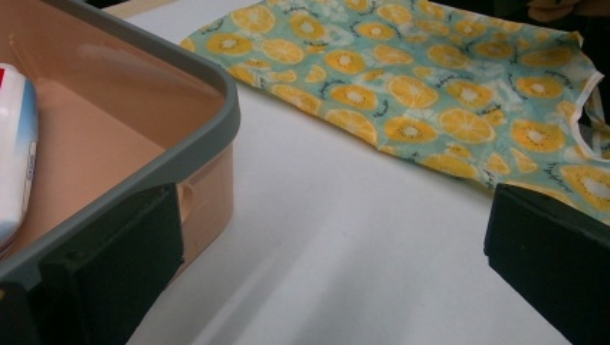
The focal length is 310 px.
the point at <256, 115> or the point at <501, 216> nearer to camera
point at <501, 216>
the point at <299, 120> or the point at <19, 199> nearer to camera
point at <19, 199>
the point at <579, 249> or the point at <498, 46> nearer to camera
point at <579, 249>
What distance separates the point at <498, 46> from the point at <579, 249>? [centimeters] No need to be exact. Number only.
37
